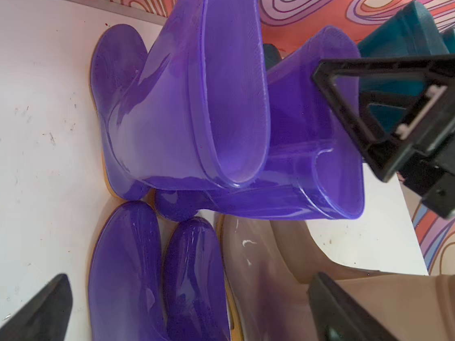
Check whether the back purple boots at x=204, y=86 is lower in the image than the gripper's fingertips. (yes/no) no
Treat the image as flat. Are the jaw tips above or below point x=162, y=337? above
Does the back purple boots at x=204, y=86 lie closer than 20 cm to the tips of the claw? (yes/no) yes
